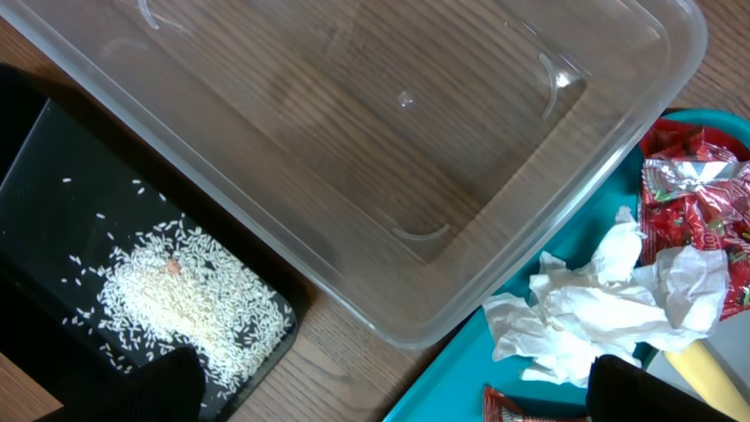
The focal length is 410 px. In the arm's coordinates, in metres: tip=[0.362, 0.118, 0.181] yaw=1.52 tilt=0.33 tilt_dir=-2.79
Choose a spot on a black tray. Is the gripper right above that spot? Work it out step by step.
Black tray: at (49, 226)
Going straight down, the gripper lands at: (430, 233)
Gap right in the picture ≈ -0.300 m
Gap up in the picture ≈ -0.005 m
Picture right, in the arm's axes = (cos(yaw), sin(yaw)) = (cos(1.52), sin(1.52)) = (0.051, 0.999)
Picture up, in the arm's axes = (-sin(yaw), cos(yaw)) = (-0.999, 0.051)
Move = gap right * picture right + gap up * picture up = -0.300 * (0.051, 0.999) + (-0.005) * (-0.999, 0.051) = (-0.010, -0.300) m
New position = tip + move = (0.362, 0.118) + (-0.010, -0.300) = (0.352, -0.182) m
Distance to move = sqrt((-0.010)^2 + (-0.300)^2) = 0.300 m
Lined up (within 0.02 m)? 0.300 >= 0.02, so no
